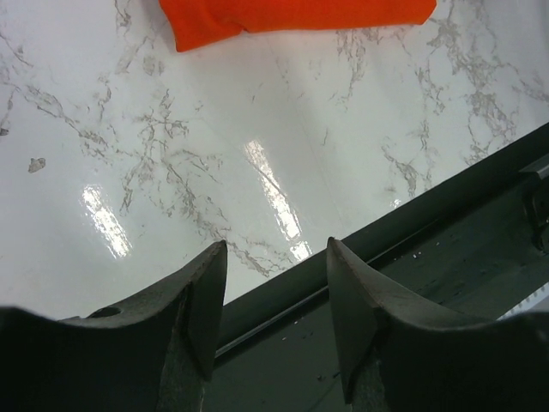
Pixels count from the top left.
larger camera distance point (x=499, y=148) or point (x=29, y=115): Point (x=499, y=148).
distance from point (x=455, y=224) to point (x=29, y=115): 13.1 inches.
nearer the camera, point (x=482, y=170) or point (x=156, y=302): Point (x=156, y=302).
